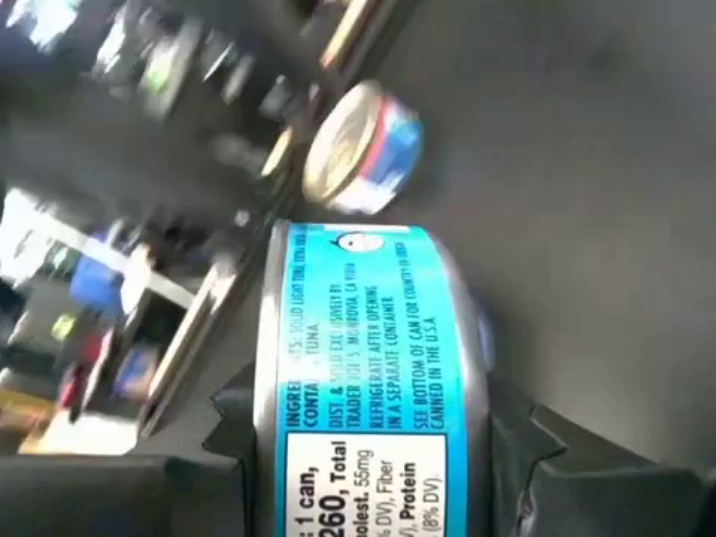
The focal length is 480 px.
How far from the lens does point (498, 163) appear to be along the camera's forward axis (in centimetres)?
26.8

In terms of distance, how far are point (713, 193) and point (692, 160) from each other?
0.017 metres

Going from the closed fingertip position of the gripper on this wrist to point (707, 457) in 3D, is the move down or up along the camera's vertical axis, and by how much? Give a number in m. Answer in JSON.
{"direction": "down", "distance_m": 0.035}

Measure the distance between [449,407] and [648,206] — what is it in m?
0.159

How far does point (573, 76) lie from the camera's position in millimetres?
245

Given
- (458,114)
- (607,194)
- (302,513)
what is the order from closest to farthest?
(302,513) < (607,194) < (458,114)

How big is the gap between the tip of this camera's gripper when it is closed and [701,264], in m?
0.129

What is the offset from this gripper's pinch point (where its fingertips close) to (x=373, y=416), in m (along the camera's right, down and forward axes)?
(0.002, 0.001, -0.041)

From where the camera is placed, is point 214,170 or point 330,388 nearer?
point 330,388

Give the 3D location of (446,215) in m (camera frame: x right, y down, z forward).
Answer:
(0.051, -0.031, 0.290)

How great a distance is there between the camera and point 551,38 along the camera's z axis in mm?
267

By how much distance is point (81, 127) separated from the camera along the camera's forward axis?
98 mm

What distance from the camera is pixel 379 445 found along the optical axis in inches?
2.68

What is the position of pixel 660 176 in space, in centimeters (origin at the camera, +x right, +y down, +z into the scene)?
(11.3, -3.4, 19.1)

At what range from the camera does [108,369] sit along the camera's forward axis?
2.017m

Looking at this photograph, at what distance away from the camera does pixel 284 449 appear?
0.217 ft

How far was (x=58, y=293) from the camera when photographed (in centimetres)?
255.4

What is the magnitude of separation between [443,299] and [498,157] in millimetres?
207

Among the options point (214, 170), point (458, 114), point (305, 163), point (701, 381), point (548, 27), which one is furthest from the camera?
point (305, 163)

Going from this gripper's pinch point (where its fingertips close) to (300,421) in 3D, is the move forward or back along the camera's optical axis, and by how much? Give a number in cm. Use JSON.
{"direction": "back", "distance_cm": 4.2}

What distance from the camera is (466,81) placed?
319 millimetres

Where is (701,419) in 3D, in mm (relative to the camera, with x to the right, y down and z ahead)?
(103, 46, 154)

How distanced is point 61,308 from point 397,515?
9.838 ft

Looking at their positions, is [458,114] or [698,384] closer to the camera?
[698,384]

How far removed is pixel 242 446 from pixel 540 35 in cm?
28.7

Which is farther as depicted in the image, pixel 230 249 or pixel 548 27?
pixel 230 249
